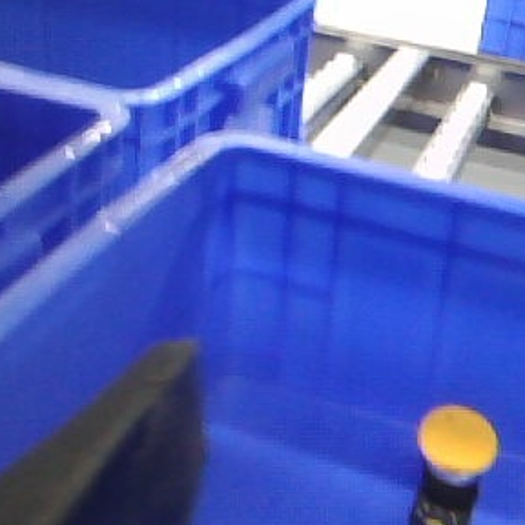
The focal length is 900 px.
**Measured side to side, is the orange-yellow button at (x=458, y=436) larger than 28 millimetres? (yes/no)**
yes

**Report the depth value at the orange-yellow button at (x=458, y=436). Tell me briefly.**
Measured from the camera, the orange-yellow button at (x=458, y=436) is 43.2 centimetres away.

